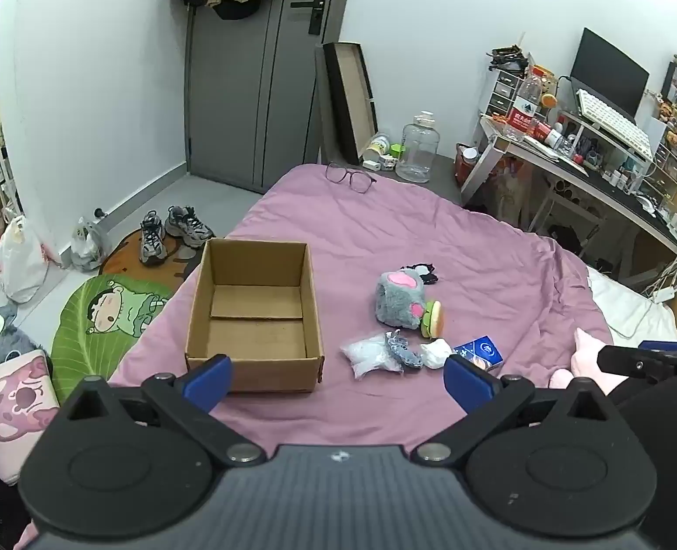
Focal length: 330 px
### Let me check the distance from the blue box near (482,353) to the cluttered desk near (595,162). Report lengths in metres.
1.004 metres

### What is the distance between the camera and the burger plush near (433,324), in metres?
0.468 metres

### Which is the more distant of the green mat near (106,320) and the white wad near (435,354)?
the green mat

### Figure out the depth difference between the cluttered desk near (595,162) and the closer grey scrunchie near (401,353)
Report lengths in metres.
0.447 metres

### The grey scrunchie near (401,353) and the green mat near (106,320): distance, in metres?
0.984 metres

